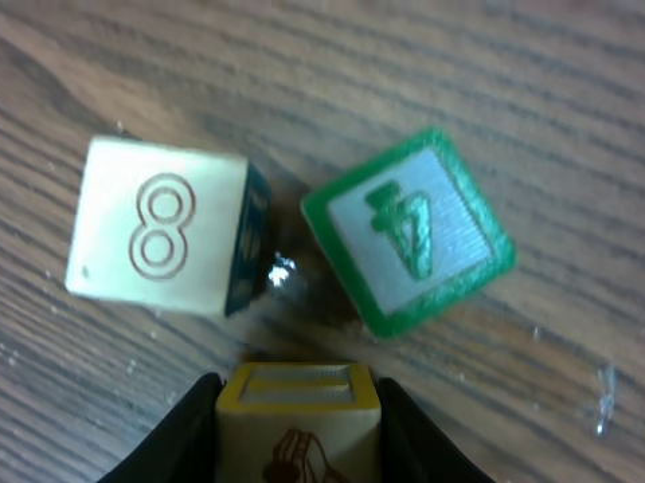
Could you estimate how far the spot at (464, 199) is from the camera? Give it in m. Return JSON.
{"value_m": 0.078}

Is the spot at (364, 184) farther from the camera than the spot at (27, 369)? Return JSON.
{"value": false}

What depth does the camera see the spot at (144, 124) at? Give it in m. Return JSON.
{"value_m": 0.110}

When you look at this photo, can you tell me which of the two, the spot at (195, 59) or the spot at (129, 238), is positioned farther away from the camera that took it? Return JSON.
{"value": "spot at (195, 59)"}

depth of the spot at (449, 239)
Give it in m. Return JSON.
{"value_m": 0.078}

